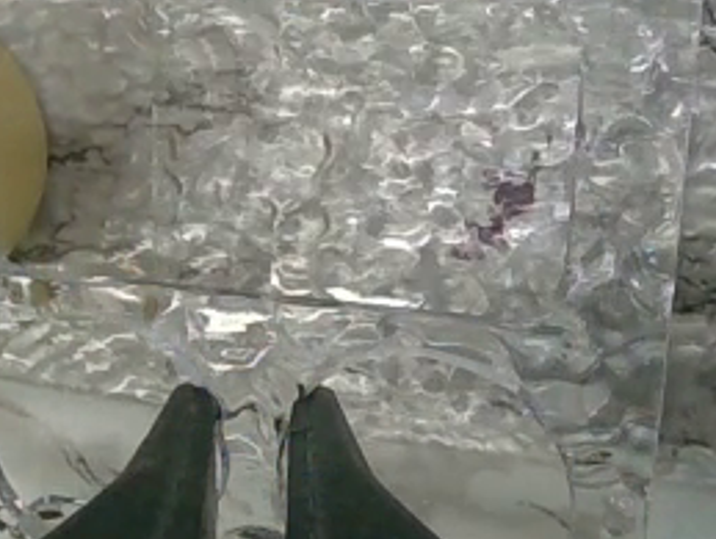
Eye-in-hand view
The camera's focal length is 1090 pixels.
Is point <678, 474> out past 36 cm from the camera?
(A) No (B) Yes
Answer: A
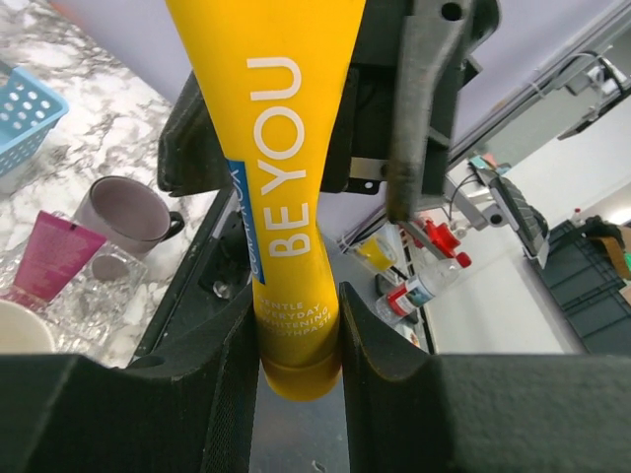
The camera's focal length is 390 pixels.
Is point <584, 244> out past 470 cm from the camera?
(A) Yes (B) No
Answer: B
